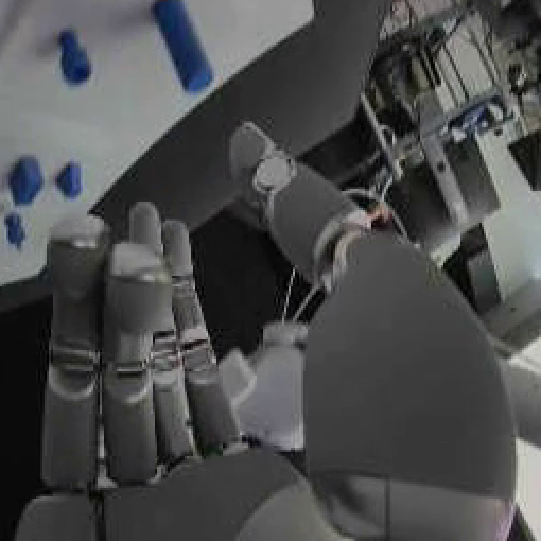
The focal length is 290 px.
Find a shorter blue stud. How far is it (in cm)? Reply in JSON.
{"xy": [24, 179], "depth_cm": 13.5}
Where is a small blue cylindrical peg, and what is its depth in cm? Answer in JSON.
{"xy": [170, 11], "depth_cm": 10.8}
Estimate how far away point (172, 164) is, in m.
0.31
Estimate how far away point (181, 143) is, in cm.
28.2
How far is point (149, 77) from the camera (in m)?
0.16
